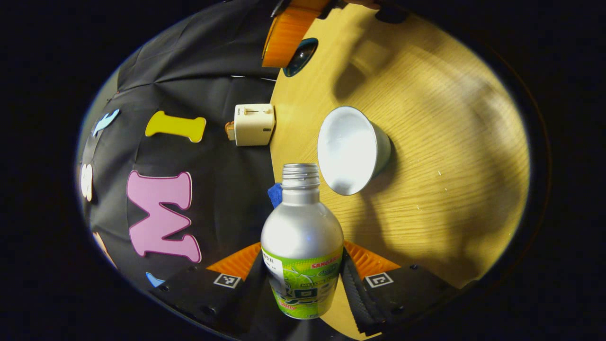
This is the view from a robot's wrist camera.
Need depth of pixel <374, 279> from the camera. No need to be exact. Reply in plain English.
I'd estimate 62 millimetres.

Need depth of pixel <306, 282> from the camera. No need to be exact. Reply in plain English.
I'd estimate 84 millimetres.

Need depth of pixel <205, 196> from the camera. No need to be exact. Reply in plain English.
I'd estimate 428 millimetres.

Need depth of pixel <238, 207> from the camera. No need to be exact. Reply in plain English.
I'd estimate 470 millimetres.

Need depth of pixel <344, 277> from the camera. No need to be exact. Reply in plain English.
I'd estimate 87 millimetres.

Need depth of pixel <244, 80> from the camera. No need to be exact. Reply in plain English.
I'd estimate 487 millimetres.

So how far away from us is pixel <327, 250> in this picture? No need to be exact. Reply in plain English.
89 millimetres.

